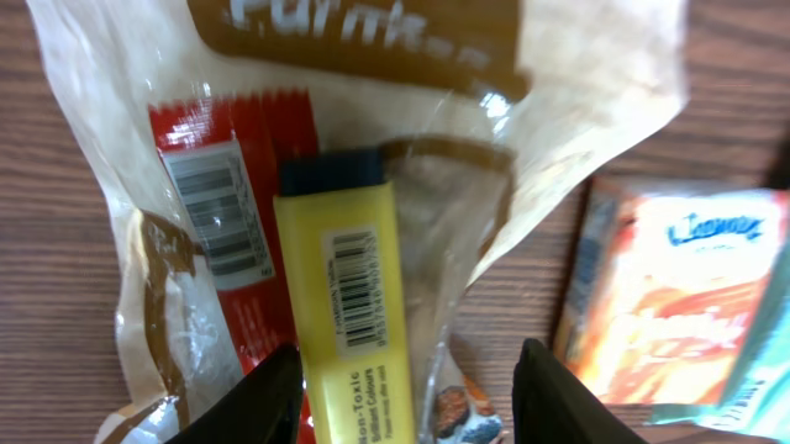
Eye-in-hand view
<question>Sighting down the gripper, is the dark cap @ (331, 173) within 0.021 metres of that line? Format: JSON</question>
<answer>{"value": false}</answer>
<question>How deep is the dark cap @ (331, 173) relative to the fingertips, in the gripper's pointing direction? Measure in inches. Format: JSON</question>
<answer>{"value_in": 0.4}</answer>
